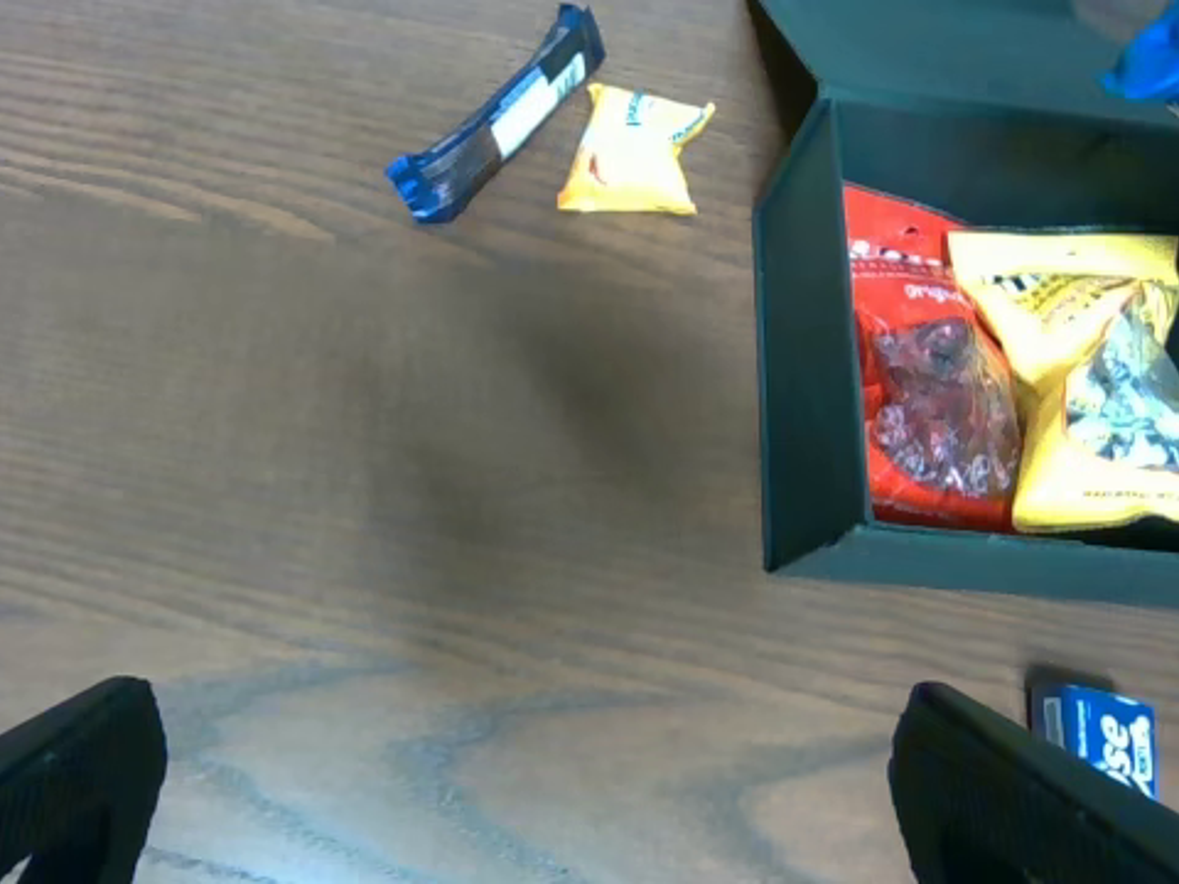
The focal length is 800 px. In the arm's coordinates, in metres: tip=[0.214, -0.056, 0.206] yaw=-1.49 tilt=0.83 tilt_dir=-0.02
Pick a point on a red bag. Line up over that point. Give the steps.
Red bag: at (944, 443)
Going straight down, the gripper lands at: (457, 740)
Offset right in the image ≈ 0.186 m
Offset up in the image ≈ 0.110 m
Image right, in the arm's axes = (cos(yaw), sin(yaw)) = (cos(-1.49), sin(-1.49)) = (0.081, -0.997)
Image up, in the arm's axes = (-sin(yaw), cos(yaw)) = (0.997, 0.081)
Move = offset right * image right + offset up * image up = 0.186 * (0.081, -0.997) + 0.110 * (0.997, 0.081) = (0.125, -0.177) m
Target = tip + move = (0.214, -0.056) + (0.125, -0.177) = (0.339, -0.233) m
Length of the move = sqrt(0.125^2 + (-0.177)^2) = 0.217 m
Lined up before the move (within 0.02 m)? 0.217 >= 0.02, so no
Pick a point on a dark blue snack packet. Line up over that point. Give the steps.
Dark blue snack packet: at (435, 175)
Going straight down, the gripper lands at: (457, 740)
Offset right in the image ≈ -0.019 m
Offset up in the image ≈ 0.234 m
Image right, in the arm's axes = (cos(yaw), sin(yaw)) = (cos(-1.49), sin(-1.49)) = (0.081, -0.997)
Image up, in the arm's axes = (-sin(yaw), cos(yaw)) = (0.997, 0.081)
Move = offset right * image right + offset up * image up = -0.019 * (0.081, -0.997) + 0.234 * (0.997, 0.081) = (0.232, 0.038) m
Target = tip + move = (0.214, -0.056) + (0.232, 0.038) = (0.446, -0.018) m
Length of the move = sqrt(0.232^2 + 0.038^2) = 0.235 m
Lined up before the move (within 0.02 m)? 0.235 >= 0.02, so no
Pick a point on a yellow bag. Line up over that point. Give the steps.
Yellow bag: at (627, 180)
Going straight down, the gripper lands at: (457, 740)
Offset right in the image ≈ 0.068 m
Offset up in the image ≈ 0.240 m
Image right, in the arm's axes = (cos(yaw), sin(yaw)) = (cos(-1.49), sin(-1.49)) = (0.081, -0.997)
Image up, in the arm's axes = (-sin(yaw), cos(yaw)) = (0.997, 0.081)
Move = offset right * image right + offset up * image up = 0.068 * (0.081, -0.997) + 0.240 * (0.997, 0.081) = (0.245, -0.048) m
Target = tip + move = (0.214, -0.056) + (0.245, -0.048) = (0.459, -0.104) m
Length of the move = sqrt(0.245^2 + (-0.048)^2) = 0.250 m
Lined up before the move (within 0.02 m)? 0.250 >= 0.02, so no
